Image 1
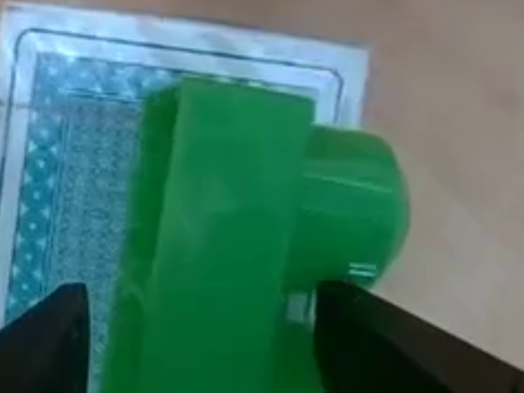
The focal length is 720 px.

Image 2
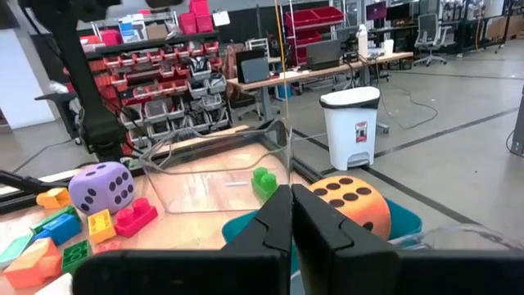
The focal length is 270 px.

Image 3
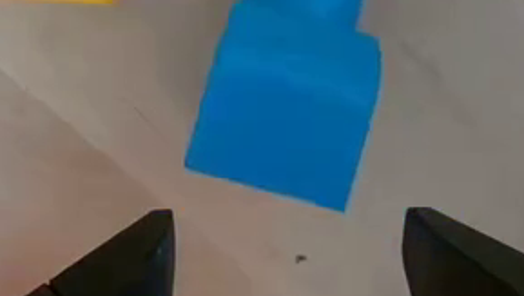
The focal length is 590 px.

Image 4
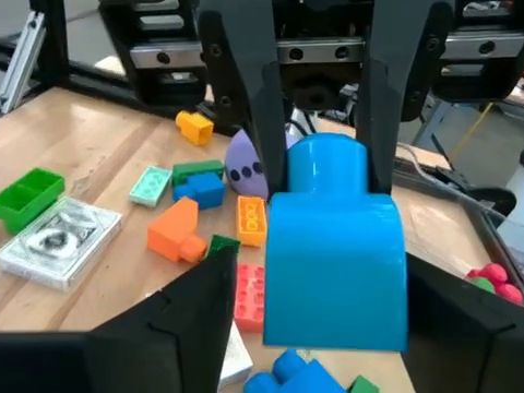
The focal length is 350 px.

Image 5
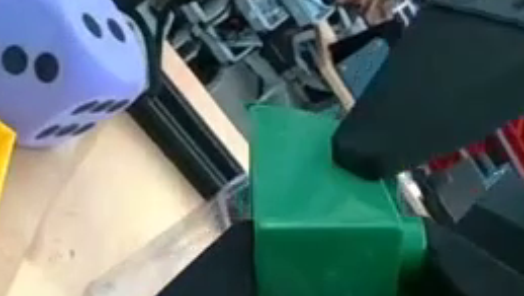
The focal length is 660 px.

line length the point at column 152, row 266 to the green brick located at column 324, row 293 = 27.7 centimetres
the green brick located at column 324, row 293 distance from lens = 9.1 centimetres
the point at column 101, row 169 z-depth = 46.4 centimetres
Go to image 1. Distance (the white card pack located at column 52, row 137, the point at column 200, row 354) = 4.7 centimetres
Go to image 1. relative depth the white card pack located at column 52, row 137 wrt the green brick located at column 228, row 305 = 2.2 centimetres
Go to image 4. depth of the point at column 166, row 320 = 6.1 centimetres
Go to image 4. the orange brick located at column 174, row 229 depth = 35.9 centimetres
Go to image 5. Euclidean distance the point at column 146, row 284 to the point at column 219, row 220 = 5.5 centimetres
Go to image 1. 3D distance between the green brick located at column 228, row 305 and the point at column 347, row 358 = 1.7 centimetres
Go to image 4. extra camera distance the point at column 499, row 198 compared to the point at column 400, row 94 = 47.4 centimetres
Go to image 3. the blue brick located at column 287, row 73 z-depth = 11.1 centimetres
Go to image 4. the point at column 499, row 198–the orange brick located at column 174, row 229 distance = 55.0 centimetres
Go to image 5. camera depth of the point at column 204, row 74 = 225.7 centimetres
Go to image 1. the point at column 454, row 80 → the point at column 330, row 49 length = 2.8 centimetres
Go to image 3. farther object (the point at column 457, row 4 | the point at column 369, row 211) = The point at column 369, row 211
